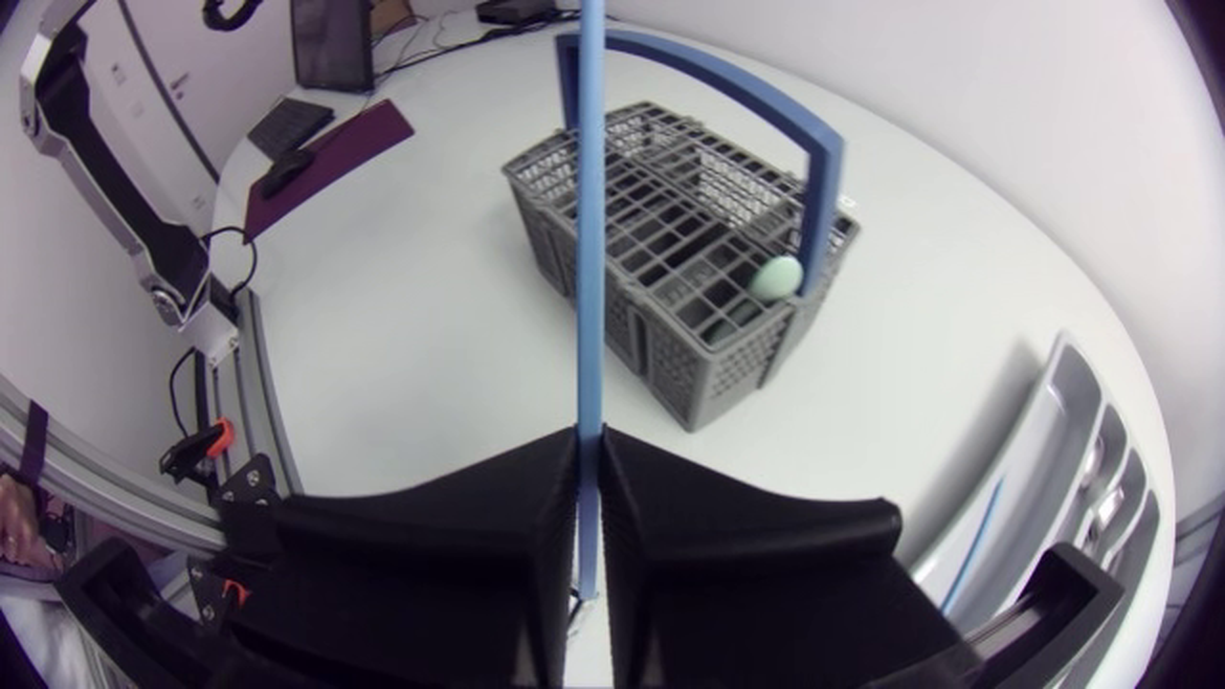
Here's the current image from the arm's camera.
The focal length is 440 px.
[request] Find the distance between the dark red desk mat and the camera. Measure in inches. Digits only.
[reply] 25.5
